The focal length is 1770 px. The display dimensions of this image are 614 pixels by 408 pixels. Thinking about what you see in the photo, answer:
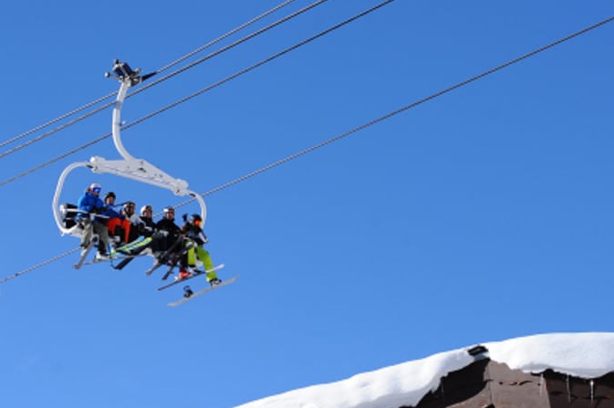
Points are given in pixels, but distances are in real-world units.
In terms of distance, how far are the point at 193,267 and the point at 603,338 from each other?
8.26 m

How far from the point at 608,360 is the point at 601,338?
279 mm

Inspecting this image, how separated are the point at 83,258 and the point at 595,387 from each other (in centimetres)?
852

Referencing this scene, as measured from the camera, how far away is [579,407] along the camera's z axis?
15.1m

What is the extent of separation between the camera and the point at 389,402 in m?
16.2

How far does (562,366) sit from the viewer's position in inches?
591

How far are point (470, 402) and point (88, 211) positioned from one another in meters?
7.51

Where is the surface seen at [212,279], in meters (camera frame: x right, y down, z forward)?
(-1.22, 0.97, 22.66)

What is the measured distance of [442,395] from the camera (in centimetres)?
1587

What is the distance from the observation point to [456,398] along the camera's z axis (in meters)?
15.7

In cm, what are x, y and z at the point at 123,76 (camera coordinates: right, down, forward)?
(-215, -150, 2076)

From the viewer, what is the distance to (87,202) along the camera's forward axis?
21692 millimetres

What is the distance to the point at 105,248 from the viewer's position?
21.8 m

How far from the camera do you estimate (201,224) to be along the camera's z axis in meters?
22.5

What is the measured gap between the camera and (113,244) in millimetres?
21835

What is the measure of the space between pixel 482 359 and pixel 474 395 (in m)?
0.33

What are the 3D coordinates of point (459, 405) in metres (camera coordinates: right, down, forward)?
(1.35, 1.78, 15.68)
